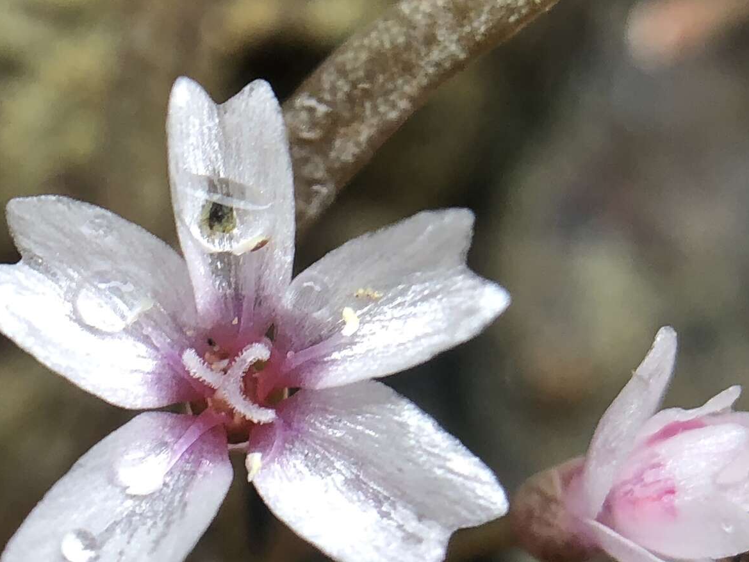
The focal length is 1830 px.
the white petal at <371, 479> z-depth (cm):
4
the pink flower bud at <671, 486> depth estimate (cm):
4
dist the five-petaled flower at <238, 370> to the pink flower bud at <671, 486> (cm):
1
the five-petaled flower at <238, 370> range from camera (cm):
4
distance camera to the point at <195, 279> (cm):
4
